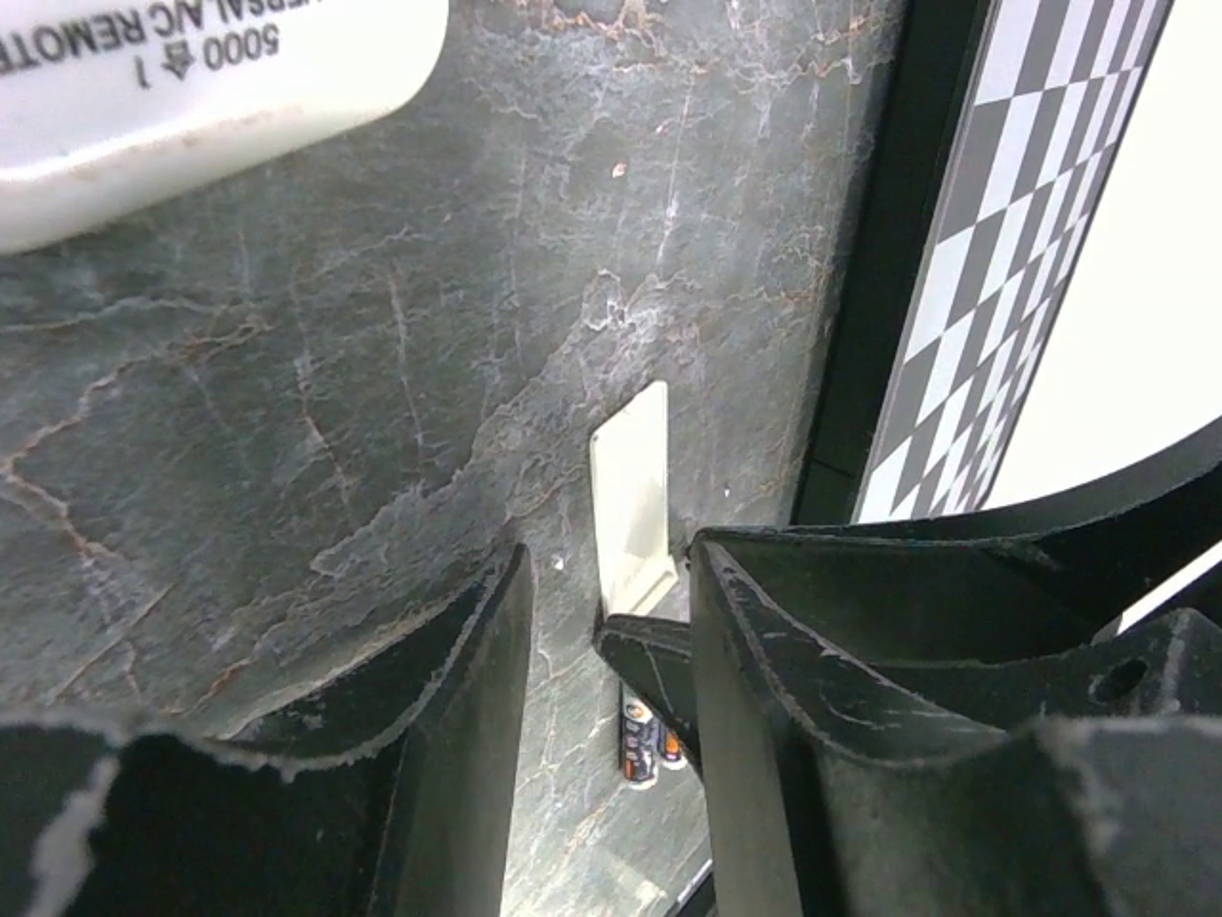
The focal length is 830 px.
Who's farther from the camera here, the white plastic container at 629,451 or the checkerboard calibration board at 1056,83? the checkerboard calibration board
